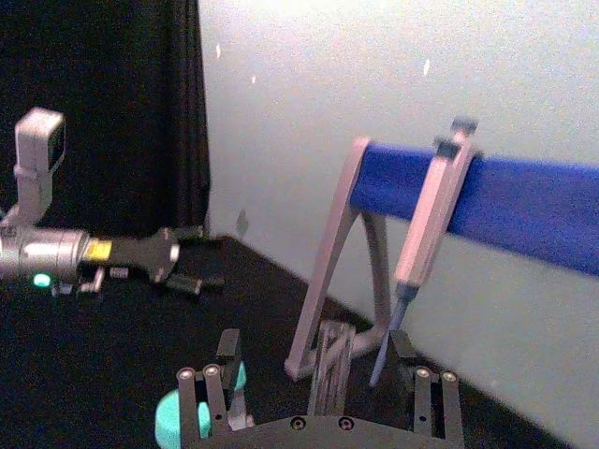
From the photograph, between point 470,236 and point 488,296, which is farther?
point 488,296

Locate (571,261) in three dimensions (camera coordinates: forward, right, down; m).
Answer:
(0.233, 0.175, 0.023)

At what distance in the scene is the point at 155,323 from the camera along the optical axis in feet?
1.75

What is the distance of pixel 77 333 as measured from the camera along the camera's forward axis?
501mm

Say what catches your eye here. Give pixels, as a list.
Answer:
- test tube (332,366)

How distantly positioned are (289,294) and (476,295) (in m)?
0.32

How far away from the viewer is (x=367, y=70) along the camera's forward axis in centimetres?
51.8

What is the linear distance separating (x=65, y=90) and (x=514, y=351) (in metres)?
0.98

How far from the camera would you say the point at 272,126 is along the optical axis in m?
0.74

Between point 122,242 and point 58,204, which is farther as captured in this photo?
point 58,204

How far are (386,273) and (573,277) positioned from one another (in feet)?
0.64

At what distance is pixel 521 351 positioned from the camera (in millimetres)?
387

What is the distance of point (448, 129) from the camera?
427mm

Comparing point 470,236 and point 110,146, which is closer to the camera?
point 470,236

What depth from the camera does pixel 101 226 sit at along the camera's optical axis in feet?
3.08

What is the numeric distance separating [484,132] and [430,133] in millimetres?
69

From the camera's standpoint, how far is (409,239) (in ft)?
0.97

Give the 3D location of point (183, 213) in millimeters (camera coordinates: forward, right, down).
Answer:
(1038, -319, -31)
